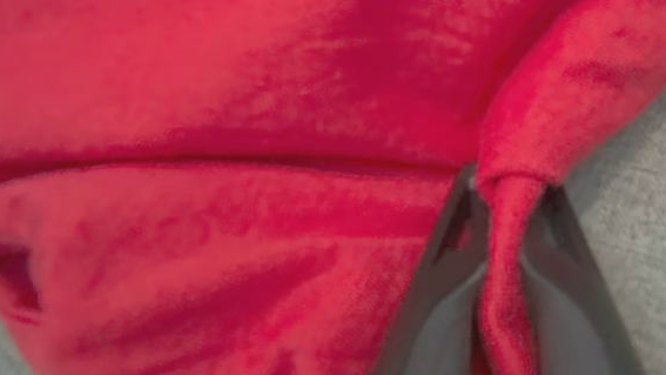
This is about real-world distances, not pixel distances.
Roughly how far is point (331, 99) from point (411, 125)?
1.4cm

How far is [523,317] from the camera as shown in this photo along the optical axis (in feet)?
0.242

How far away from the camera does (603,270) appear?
0.269ft

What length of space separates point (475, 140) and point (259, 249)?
0.130 ft

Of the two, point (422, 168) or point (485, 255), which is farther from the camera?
point (422, 168)

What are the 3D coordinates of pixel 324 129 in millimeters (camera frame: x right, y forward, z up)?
(-1, 103, 10)

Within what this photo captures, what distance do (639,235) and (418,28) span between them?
0.161 feet

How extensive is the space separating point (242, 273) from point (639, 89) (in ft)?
0.228

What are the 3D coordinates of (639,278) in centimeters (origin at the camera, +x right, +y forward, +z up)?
(4.5, 7.9, -1.4)

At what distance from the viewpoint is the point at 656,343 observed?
0.075 metres

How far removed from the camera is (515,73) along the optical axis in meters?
0.091

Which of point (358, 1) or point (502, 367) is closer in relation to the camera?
point (502, 367)

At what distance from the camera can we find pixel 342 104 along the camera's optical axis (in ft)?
0.332

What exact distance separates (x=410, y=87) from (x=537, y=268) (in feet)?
0.133

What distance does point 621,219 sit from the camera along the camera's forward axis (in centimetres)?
8.3

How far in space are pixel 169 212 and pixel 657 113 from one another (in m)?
0.084

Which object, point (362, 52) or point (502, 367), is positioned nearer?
point (502, 367)

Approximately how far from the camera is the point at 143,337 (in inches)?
4.04

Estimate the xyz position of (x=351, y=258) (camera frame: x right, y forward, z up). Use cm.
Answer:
(0.3, 9.6, -1.1)

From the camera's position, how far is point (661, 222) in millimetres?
80

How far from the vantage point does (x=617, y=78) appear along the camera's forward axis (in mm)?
81
